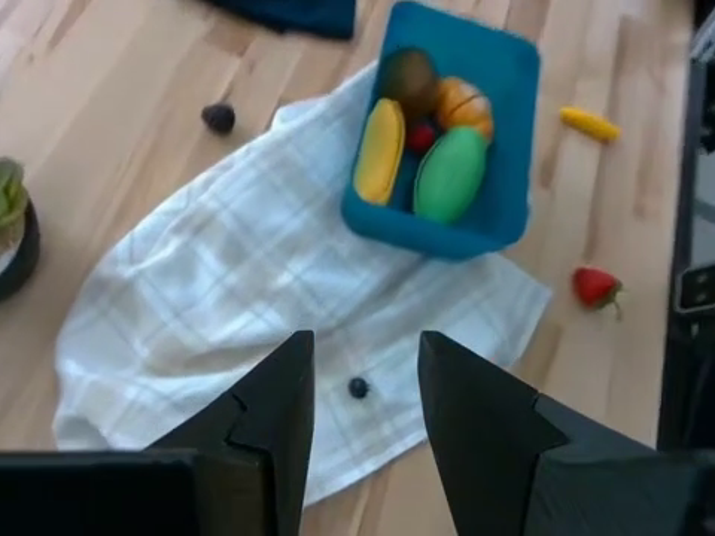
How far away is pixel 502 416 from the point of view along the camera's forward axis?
0.069 metres

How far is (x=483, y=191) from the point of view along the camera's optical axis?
40.1 centimetres

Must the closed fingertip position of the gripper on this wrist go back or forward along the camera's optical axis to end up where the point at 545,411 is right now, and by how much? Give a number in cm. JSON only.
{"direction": "back", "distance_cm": 3.9}

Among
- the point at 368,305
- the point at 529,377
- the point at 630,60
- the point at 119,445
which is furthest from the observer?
the point at 630,60

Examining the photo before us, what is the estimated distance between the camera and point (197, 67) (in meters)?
0.408

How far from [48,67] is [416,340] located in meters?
0.363

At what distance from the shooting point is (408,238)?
35.4 cm

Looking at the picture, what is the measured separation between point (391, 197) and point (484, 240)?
3.32 inches

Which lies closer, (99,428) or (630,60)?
(99,428)

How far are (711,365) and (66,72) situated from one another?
0.585 metres

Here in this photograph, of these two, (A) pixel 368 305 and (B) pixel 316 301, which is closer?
(B) pixel 316 301

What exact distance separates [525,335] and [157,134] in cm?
34.1

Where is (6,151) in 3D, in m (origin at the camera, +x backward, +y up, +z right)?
(-0.339, 0.086, -0.259)

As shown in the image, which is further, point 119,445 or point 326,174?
point 326,174

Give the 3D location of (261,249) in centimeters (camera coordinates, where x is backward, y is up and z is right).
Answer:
(-34.1, 1.3, -6.9)

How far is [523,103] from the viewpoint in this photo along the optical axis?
0.389m

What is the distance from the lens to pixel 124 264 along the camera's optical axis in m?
0.324

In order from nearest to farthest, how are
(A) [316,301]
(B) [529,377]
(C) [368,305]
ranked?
(A) [316,301] → (C) [368,305] → (B) [529,377]

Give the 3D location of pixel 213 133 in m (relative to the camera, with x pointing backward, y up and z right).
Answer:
(-0.393, 0.111, -0.119)

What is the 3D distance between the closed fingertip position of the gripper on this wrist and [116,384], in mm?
220

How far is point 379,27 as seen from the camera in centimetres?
48.1

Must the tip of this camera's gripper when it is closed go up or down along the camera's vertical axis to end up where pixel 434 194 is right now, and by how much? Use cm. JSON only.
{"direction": "up", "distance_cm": 7.6}

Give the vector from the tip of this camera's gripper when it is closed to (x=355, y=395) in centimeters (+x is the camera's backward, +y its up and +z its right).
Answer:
(-23.4, -7.1, -0.6)

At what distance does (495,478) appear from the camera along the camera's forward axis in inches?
2.79

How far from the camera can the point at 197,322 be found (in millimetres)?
310

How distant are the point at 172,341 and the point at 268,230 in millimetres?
103

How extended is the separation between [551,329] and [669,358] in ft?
0.392
